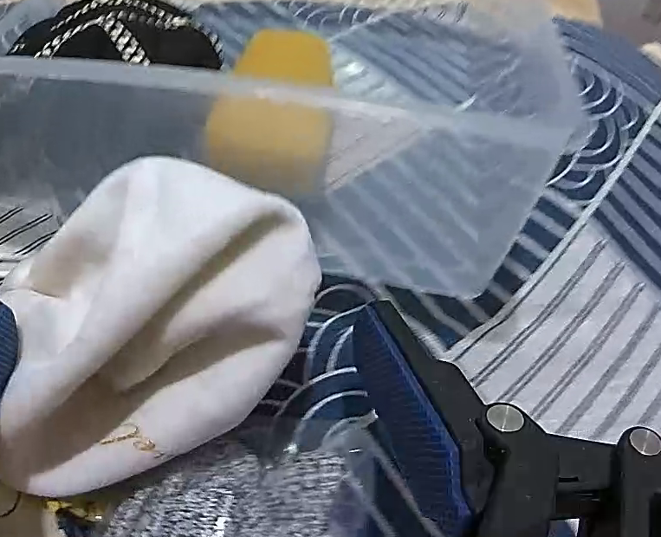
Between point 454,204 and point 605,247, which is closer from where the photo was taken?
point 454,204

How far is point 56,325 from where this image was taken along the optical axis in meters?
0.099

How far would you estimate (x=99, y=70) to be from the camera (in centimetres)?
11.3

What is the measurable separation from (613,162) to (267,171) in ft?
0.460

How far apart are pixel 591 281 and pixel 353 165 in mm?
98

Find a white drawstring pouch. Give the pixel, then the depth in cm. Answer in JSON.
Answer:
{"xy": [171, 320], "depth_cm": 9.7}

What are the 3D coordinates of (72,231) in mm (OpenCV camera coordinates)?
(-59, -8, 113)

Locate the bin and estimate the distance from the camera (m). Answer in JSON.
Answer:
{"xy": [197, 113], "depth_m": 0.120}

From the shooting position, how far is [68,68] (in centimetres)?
11.4

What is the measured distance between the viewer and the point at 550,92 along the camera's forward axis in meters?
0.123

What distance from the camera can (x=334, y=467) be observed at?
0.119m

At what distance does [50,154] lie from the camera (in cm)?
14.5

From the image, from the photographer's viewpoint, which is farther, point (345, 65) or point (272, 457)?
point (345, 65)

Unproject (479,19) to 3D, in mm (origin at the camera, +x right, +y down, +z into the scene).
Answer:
(81, -118, 242)

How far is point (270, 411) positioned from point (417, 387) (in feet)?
0.207

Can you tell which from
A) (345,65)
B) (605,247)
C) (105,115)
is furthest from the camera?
(345,65)

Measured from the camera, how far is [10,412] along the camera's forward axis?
8.8 centimetres

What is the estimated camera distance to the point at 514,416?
85 mm

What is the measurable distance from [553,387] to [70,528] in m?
0.136
